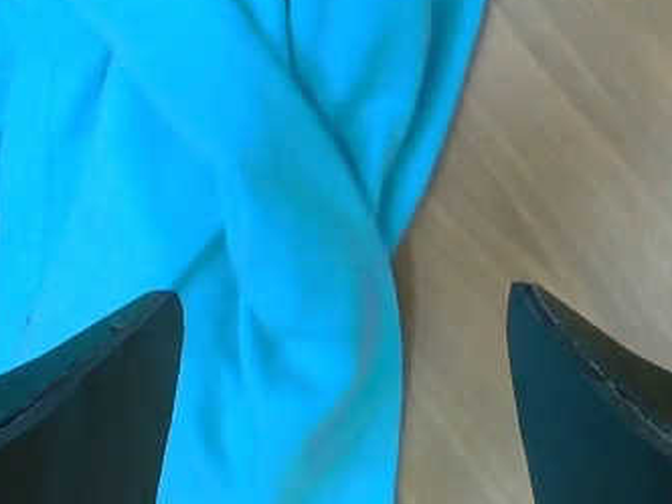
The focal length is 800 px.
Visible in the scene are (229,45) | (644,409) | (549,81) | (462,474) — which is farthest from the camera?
(462,474)

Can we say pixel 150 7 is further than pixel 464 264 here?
No

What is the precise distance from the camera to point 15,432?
8.5cm

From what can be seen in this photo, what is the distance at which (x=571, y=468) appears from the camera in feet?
0.350

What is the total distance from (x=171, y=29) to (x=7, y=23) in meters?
0.076

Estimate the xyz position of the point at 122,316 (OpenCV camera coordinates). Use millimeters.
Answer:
(-34, 10, 130)

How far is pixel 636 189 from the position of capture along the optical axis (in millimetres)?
241

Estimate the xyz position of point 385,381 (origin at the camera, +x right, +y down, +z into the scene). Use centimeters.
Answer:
(1.6, 4.1, 25.9)

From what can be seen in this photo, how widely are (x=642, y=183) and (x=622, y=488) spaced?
6.85 inches

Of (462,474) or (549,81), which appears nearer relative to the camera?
(549,81)

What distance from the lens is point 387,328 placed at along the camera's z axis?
25.0cm

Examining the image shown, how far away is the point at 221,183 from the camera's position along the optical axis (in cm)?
22.2

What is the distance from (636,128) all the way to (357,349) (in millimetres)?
107

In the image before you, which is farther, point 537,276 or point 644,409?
point 537,276

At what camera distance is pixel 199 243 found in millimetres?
228

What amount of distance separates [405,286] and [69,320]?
0.105 metres

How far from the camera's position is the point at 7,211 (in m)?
0.249

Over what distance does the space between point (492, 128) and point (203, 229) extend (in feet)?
0.310

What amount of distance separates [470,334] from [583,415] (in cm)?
16.5

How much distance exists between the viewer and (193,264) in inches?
9.07

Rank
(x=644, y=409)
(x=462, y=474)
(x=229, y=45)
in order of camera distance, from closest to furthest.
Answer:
(x=644, y=409) → (x=229, y=45) → (x=462, y=474)

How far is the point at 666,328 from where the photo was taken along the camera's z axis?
0.246 meters

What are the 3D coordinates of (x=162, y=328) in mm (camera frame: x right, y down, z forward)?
(-29, 13, 137)
